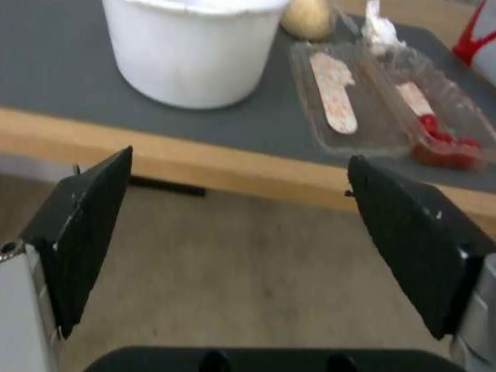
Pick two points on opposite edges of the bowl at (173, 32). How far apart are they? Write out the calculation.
Actual span ≈ 17.7 cm
Opposite edges: (108, 32), (276, 32)
Span in pixels = 276 - 108 = 168 px
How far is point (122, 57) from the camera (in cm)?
30.1
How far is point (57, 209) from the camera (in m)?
0.083
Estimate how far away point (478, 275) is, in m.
0.072
